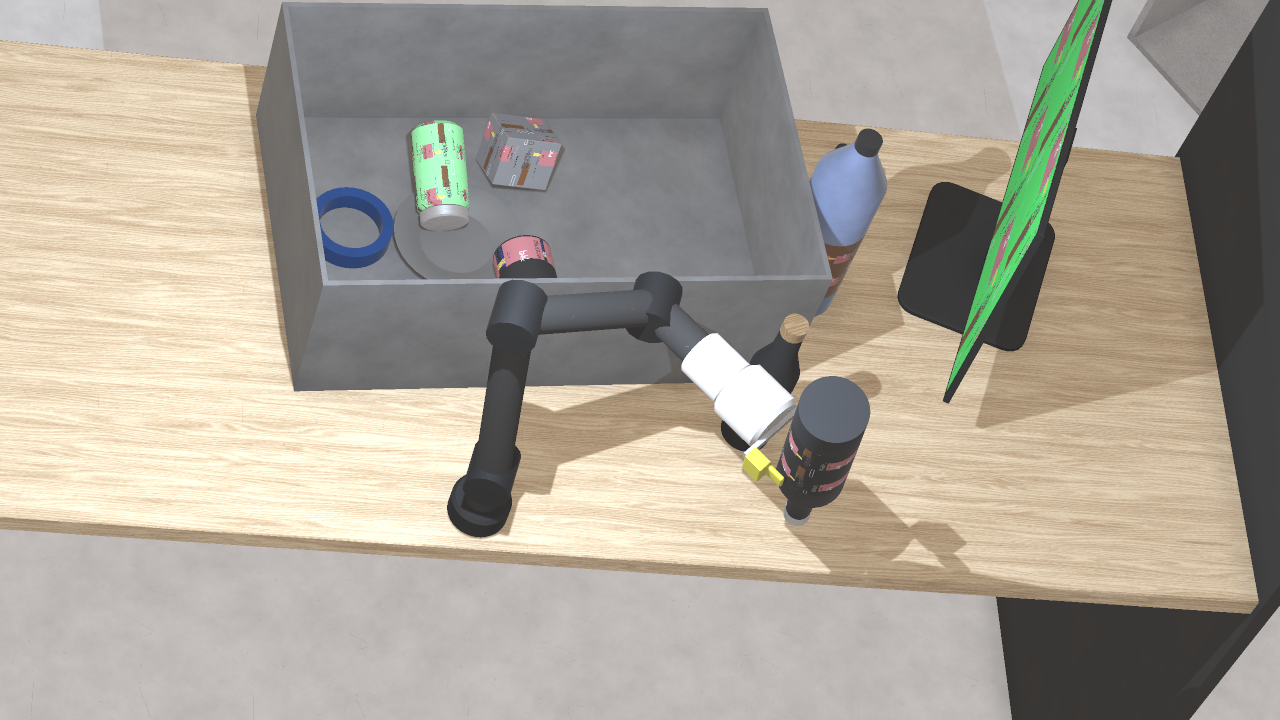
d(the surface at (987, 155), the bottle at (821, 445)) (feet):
3
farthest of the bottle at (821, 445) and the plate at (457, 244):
plate
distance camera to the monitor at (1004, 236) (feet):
13
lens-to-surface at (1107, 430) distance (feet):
14
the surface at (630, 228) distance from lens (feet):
14
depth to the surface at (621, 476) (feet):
13
